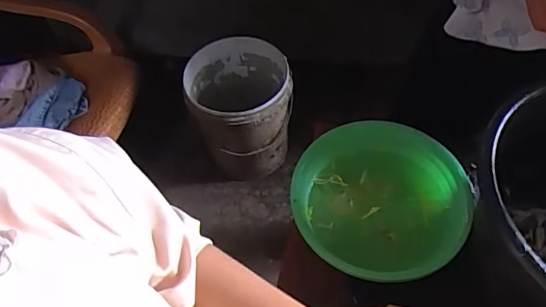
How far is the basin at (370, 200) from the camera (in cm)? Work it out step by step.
Edges: (289, 198), (475, 199)
Real size ~ 25.5 cm
Size in the image = sqrt((475 - 289)**2 + (199 - 198)**2) = 186 px
Focal length ~ 460 px
Depth = focal length * real size / size in the image = 460 * 25.5 / 186 = 63.1 cm
